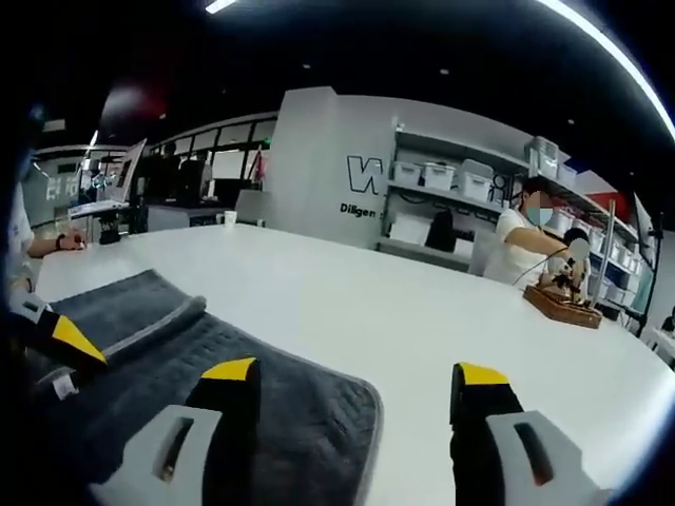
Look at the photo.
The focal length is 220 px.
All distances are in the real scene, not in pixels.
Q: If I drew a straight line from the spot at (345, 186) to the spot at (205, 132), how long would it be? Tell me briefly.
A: approx 378cm
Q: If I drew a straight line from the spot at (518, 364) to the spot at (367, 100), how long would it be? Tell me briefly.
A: approx 324cm
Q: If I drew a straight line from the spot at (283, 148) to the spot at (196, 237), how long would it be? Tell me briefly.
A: approx 238cm
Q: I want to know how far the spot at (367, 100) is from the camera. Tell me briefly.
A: Approximately 246cm.
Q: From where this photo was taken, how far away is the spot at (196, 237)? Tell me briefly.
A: I'd say 72cm.
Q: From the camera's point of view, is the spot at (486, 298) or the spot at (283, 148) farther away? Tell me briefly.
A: The spot at (283, 148) lies farther out.
